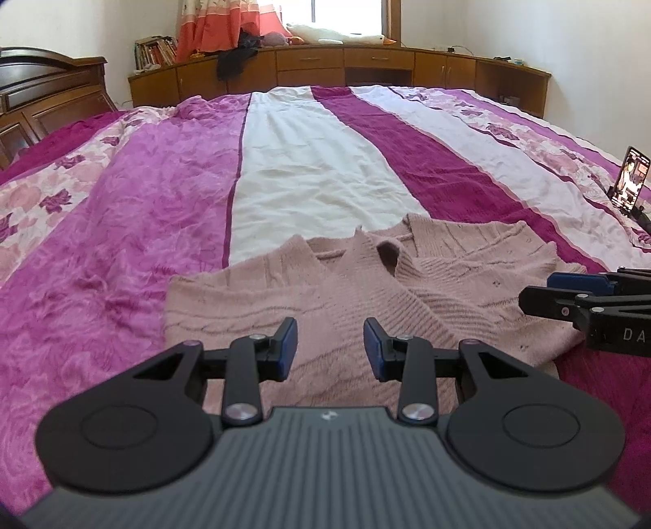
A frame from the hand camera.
is there a white plush goose here
yes
How far is the bedspread at pixel x=121, y=243 from me, looking through this camera? Round it. Tell me briefly. Don't guess: give 'skip' if it isn't shown.
I'd say 14 inches.
is there an orange-and-white curtain here
yes
Which of the pink knitted sweater at pixel x=366, y=285 and point x=96, y=211 is at the front, depth-wise? Use a full sentence. Don't guess: give 'skip' if it isn't shown.
It looks like the pink knitted sweater at pixel x=366, y=285 is nearer.
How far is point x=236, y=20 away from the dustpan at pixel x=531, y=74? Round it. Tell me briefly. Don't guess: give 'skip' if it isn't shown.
skip
